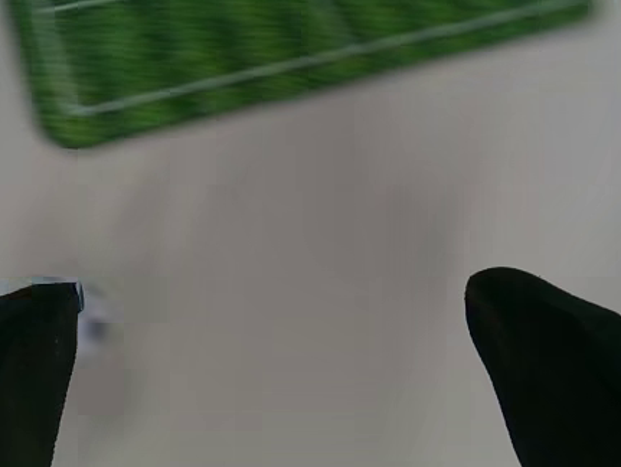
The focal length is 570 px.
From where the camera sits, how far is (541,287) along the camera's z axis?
0.294 feet

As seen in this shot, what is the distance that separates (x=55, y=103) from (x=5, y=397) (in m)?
0.14

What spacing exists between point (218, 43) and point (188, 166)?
0.05 m

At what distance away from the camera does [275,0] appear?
0.22m

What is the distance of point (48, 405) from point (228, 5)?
17.0 centimetres

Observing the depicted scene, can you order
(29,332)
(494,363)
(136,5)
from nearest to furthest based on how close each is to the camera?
(29,332) → (494,363) → (136,5)

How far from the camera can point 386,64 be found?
21.4 centimetres

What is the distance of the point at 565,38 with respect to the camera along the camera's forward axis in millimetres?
241

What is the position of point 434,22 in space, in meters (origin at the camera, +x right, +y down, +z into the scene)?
(0.048, -0.082, 0.229)

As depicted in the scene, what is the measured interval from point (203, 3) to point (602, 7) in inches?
6.64

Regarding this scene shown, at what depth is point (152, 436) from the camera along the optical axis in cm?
13.6

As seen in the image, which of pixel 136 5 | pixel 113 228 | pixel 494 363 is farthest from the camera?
pixel 136 5

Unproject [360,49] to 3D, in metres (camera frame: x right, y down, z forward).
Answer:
(0.018, -0.068, 0.214)

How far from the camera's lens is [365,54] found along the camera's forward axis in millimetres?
214

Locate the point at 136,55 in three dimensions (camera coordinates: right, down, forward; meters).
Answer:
(-0.059, -0.061, 0.190)

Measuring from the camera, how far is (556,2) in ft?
0.82

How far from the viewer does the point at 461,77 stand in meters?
0.22

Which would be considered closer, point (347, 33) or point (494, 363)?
point (494, 363)

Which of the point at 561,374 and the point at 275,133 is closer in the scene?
the point at 561,374

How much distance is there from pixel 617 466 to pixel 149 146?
150mm

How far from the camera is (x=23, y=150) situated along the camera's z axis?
168 mm

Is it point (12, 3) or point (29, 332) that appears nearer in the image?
point (29, 332)
